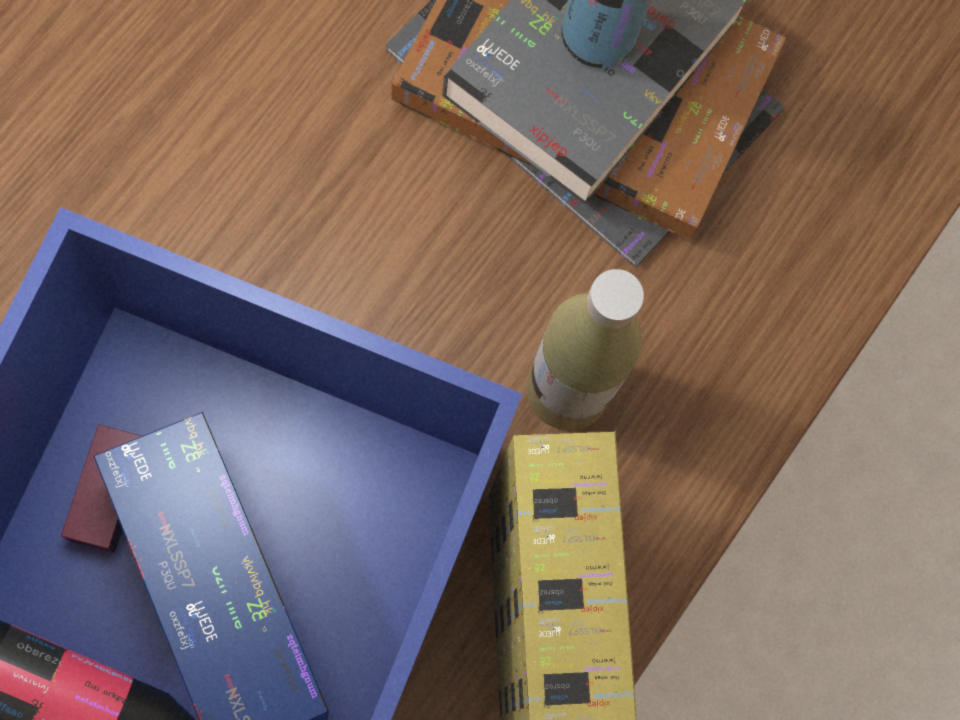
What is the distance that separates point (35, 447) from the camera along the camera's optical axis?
102.8cm

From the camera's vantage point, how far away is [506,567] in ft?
3.096

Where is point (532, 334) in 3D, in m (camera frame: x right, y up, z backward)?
(0.038, 0.018, -1.099)

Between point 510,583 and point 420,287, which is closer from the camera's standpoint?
point 510,583

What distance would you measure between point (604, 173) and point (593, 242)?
63mm

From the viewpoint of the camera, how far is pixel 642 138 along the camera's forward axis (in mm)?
1101

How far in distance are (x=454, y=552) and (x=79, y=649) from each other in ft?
0.975

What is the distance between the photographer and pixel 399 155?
112.7 centimetres

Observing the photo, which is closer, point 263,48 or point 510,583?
point 510,583

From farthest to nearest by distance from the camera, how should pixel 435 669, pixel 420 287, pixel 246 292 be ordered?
1. pixel 420 287
2. pixel 435 669
3. pixel 246 292

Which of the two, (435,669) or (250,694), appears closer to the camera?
(250,694)

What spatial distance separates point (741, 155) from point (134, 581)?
536 mm

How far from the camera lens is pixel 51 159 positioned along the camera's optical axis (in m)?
1.108

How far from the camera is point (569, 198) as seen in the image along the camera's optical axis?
111.7 centimetres

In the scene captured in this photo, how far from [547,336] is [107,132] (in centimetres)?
38.4

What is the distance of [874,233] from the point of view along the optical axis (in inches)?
44.70

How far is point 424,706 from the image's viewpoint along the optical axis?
1.029m

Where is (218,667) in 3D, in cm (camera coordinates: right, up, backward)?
(-15.8, -18.5, -92.4)

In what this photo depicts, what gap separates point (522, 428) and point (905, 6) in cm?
45.1

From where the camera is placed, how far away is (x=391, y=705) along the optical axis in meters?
0.862

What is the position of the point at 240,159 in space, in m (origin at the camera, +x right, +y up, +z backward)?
(-0.175, 0.146, -1.118)

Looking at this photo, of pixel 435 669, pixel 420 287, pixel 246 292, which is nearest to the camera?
pixel 246 292

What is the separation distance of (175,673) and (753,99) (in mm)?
574
